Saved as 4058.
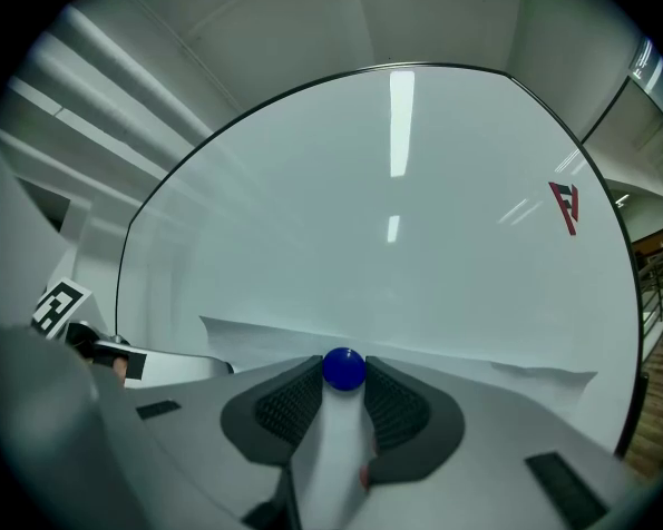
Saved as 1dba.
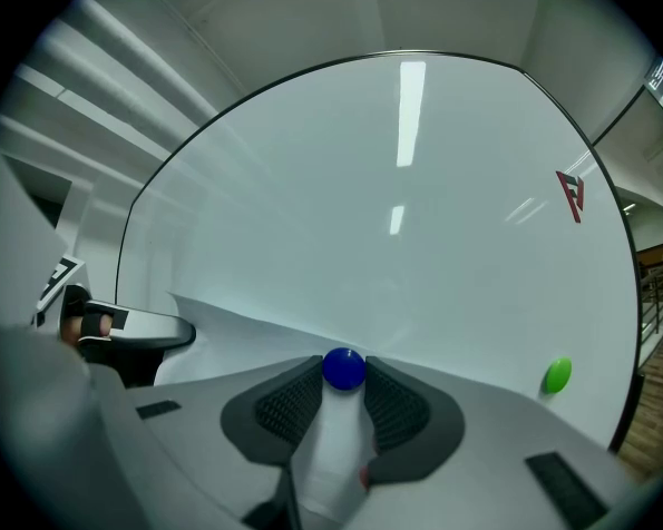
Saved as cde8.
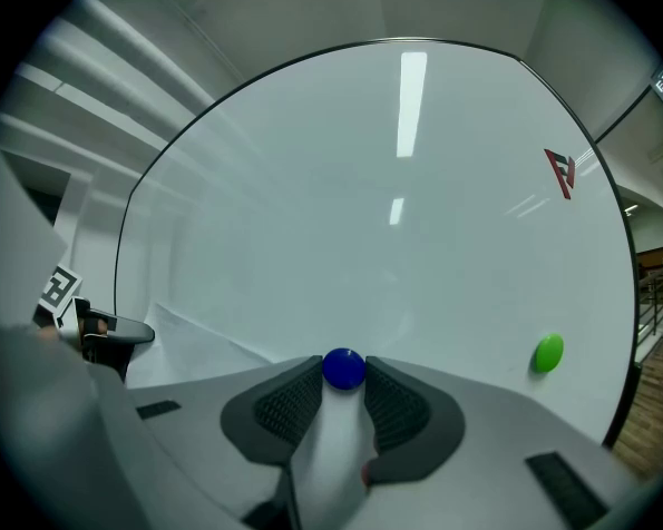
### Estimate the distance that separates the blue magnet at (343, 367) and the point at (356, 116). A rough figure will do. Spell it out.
twenty-one centimetres

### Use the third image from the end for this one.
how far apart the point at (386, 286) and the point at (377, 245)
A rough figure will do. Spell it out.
three centimetres

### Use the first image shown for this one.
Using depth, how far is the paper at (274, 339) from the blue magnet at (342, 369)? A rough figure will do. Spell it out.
six centimetres

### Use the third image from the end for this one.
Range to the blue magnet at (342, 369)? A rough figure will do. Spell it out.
ten centimetres

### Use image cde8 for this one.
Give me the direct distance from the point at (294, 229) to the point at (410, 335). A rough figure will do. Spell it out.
eleven centimetres

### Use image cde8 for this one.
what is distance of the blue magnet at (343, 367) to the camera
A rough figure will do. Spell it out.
ten centimetres

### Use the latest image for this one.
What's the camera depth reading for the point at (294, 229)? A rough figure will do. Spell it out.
thirteen centimetres

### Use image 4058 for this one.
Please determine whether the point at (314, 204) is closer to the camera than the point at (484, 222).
no

